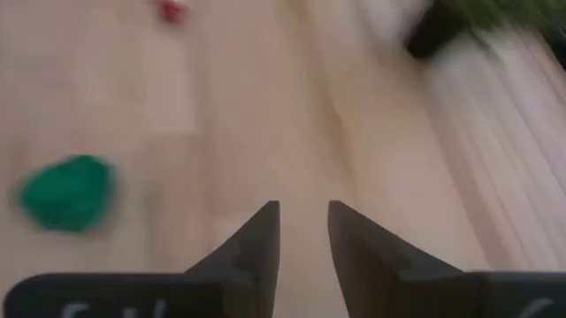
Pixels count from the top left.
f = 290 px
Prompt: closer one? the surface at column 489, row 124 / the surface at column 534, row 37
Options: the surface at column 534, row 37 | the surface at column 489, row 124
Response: the surface at column 489, row 124

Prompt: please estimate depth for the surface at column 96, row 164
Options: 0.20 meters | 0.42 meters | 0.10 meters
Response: 0.20 meters

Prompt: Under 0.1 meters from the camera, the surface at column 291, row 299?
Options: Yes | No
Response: No

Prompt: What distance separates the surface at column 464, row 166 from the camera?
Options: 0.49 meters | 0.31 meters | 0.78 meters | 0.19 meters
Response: 0.31 meters

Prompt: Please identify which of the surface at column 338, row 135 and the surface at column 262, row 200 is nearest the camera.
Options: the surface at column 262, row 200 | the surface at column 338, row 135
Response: the surface at column 262, row 200

